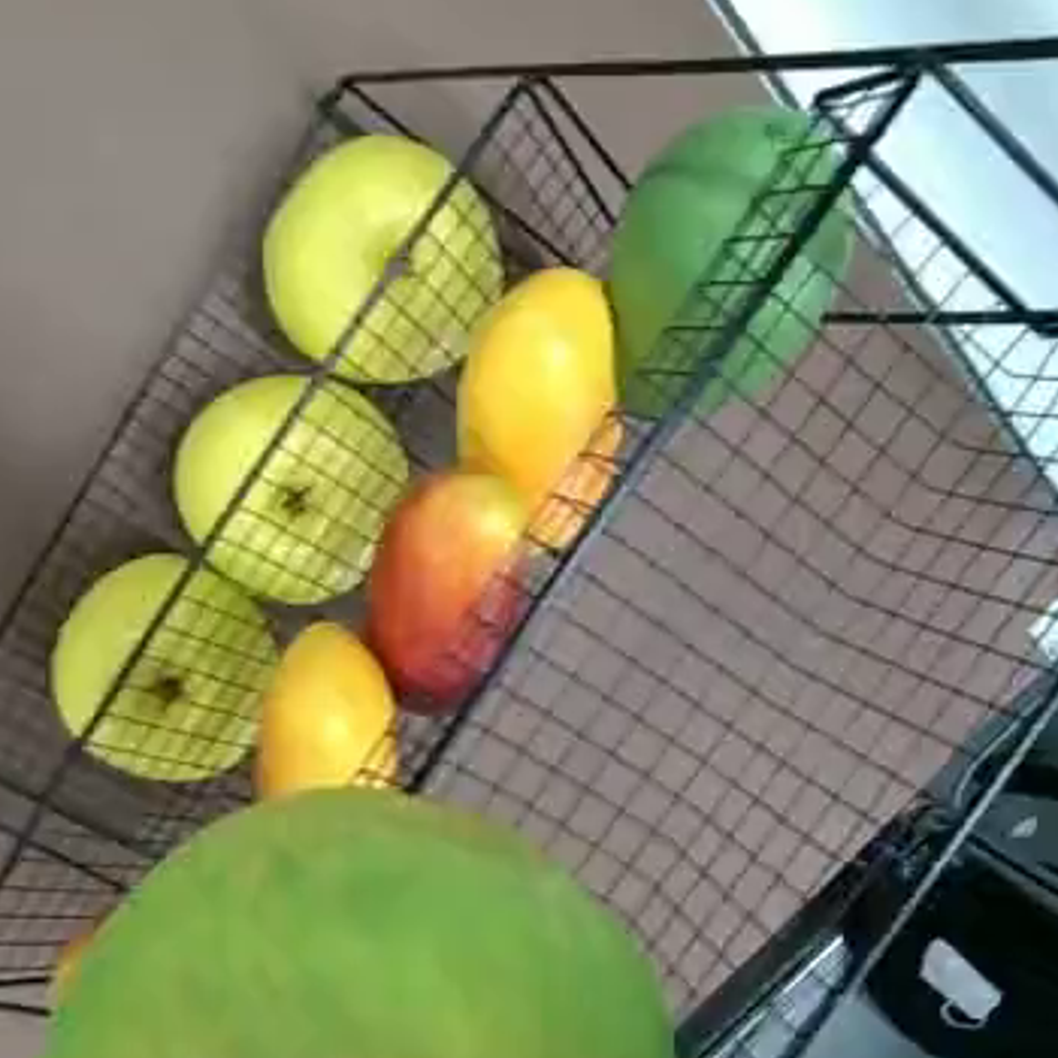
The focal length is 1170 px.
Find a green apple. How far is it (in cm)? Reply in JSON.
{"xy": [300, 533], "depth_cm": 54.1}
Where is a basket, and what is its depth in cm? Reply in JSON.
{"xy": [860, 548], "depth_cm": 72.0}
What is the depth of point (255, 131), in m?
0.579
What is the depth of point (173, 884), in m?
0.127
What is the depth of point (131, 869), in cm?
65.4
